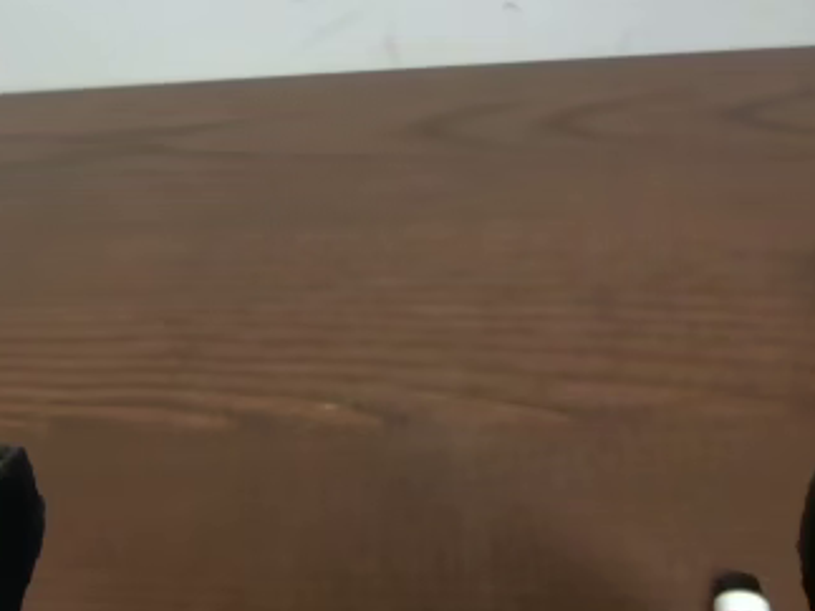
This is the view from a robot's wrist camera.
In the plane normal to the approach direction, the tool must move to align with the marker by ten centimetres right and fourteen centimetres down.
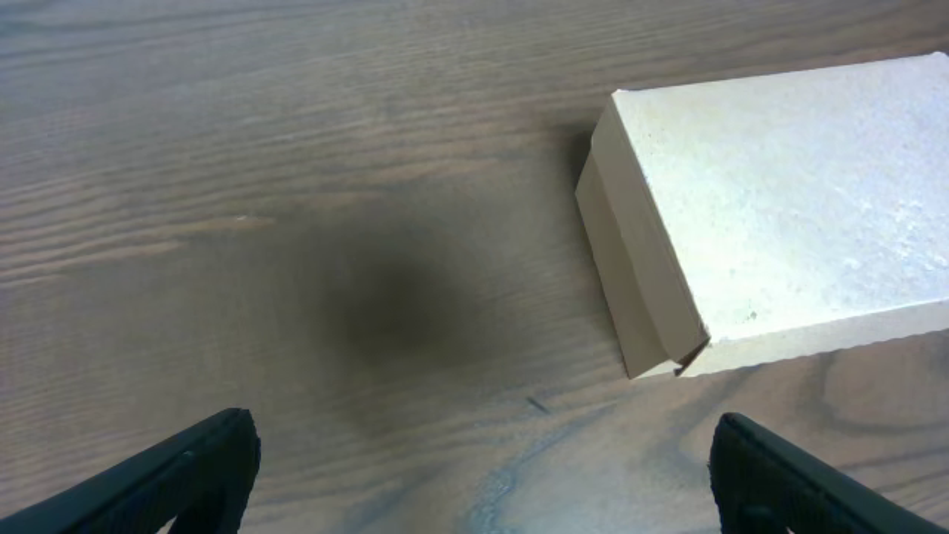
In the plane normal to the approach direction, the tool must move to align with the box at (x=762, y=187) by fourteen centimetres right and one centimetre up.
